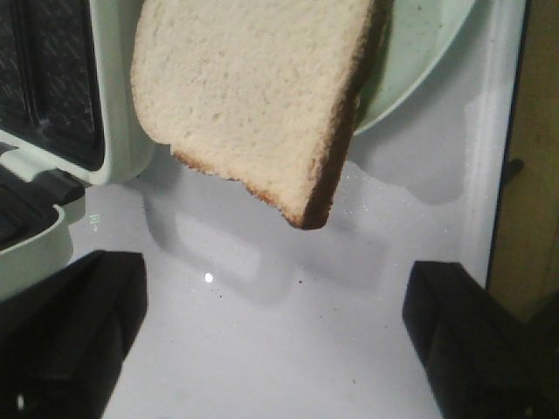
**What's the camera depth reading for the spot at pixel (70, 16)?**
26.3 centimeters.

**From the camera, how far is the spot at pixel (169, 344)?**
38.7 centimeters.

**Estimate depth: the spot at pixel (523, 59).**
15.2 centimeters.

